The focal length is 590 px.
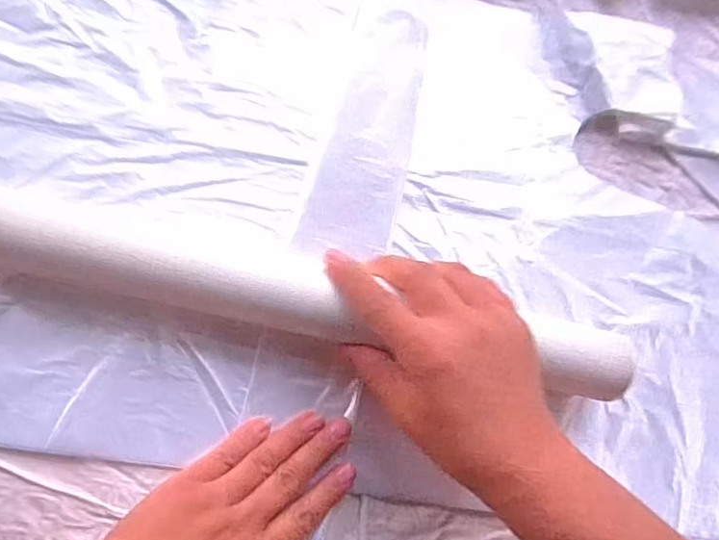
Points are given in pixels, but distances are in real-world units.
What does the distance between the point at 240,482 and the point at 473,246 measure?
0.20 meters

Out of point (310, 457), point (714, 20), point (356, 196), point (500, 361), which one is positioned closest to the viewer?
point (500, 361)

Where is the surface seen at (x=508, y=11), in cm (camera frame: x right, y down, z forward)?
(8.9, -15.7, 40.6)

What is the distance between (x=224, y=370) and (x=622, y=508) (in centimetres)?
20.8

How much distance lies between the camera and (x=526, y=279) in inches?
14.83

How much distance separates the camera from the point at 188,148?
34.2 cm

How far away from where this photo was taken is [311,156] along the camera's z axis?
0.35m

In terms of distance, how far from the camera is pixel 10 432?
283 mm

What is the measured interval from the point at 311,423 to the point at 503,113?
8.83 inches

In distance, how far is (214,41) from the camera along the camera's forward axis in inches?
14.00

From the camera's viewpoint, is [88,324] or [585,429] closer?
[88,324]

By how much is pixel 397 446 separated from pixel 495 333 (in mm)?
92

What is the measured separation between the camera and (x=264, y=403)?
0.32 m

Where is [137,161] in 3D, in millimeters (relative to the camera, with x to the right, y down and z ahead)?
(-127, -60, 332)

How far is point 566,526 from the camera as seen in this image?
267 millimetres

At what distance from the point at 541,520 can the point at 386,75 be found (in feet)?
0.83

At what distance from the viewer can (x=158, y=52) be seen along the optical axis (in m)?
0.35

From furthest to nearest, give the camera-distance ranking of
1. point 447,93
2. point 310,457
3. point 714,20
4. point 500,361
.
point 714,20 → point 447,93 → point 310,457 → point 500,361

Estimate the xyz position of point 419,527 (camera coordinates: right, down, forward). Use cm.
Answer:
(3.3, 14.8, 33.0)

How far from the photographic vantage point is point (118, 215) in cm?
31.4

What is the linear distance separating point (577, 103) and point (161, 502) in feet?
1.12

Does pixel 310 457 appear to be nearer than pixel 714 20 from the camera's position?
Yes

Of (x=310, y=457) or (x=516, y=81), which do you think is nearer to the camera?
(x=310, y=457)
